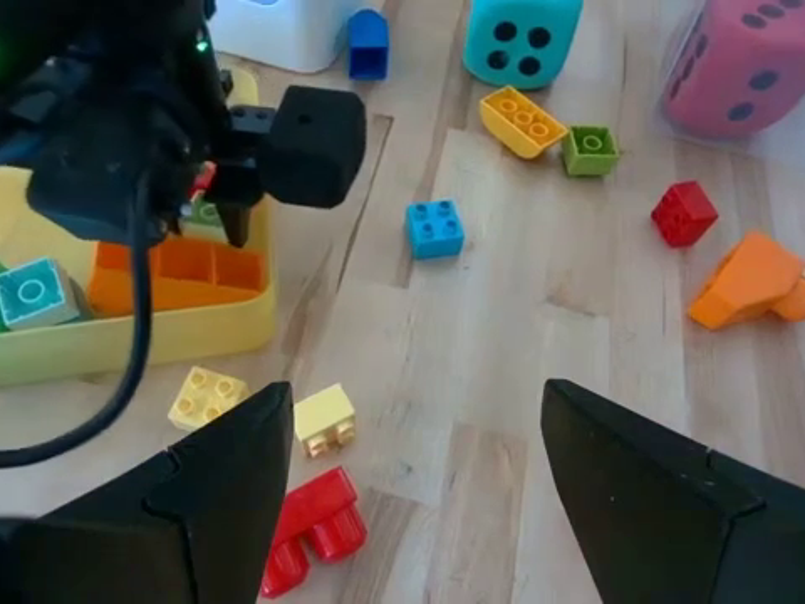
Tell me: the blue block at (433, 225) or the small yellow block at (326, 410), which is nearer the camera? Closer: the small yellow block
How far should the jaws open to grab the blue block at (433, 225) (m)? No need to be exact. About 0.03 m, judging by the image.
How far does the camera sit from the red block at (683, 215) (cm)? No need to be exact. Depth: 36 cm.
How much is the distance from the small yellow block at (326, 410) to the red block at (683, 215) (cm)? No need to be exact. roughly 27 cm
